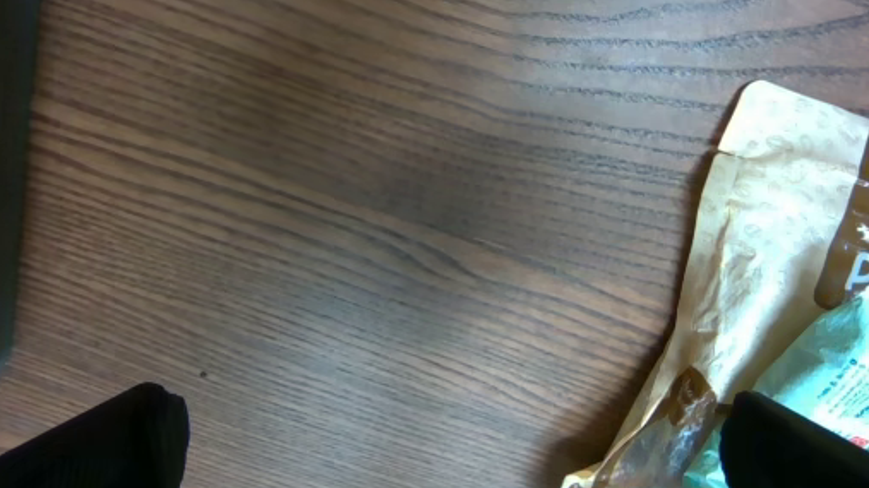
Should you shift left or right to be lined up with the snack bag seen at x=842, y=209? right
Advance the TCP 6 cm along its approach direction: would it remain short of the snack bag seen at x=842, y=209? Return a boolean. true
